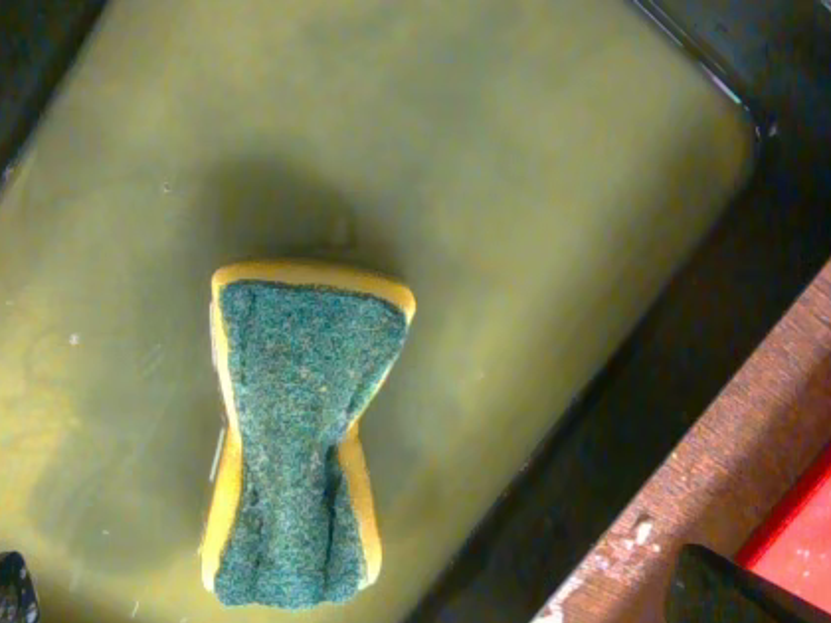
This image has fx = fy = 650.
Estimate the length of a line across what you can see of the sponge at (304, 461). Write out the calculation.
Actual span ~ 9.6 cm
Endpoints: (296, 608), (315, 263)
Span in the image = sqrt((315 - 296)**2 + (608 - 263)**2) = 346 px
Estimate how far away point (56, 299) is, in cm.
17.6
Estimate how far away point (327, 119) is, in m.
0.173
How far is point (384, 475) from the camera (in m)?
0.204
